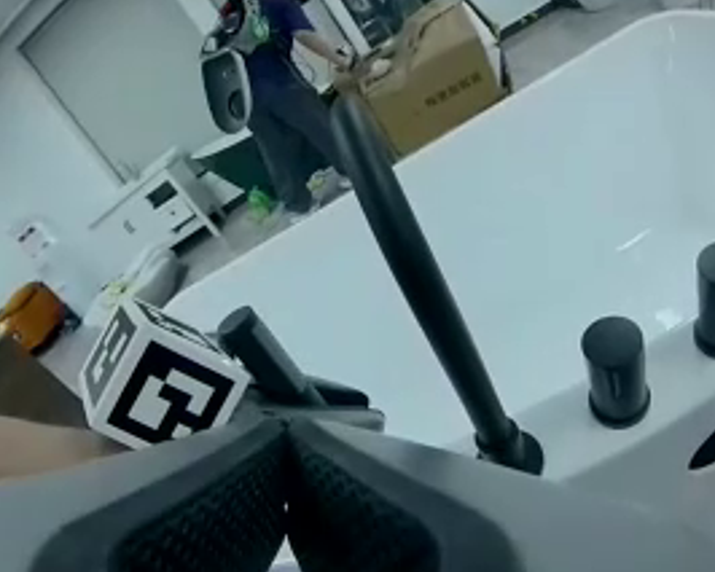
What's the distance to point (633, 103) from the camera position? Answer: 0.79 meters.
Need depth of point (530, 9) from the camera. Answer: 2.87 meters.
Tell me the distance from the viewpoint to point (665, 377). Answer: 0.31 meters.
How far is it from point (530, 9) over to point (651, 358)? Answer: 3.66 meters.
Of point (651, 358) and point (439, 124), which lies nearer to the camera? Answer: Point (651, 358).
Which is farther away in this picture, point (154, 124) or point (485, 33)? Answer: Point (154, 124).
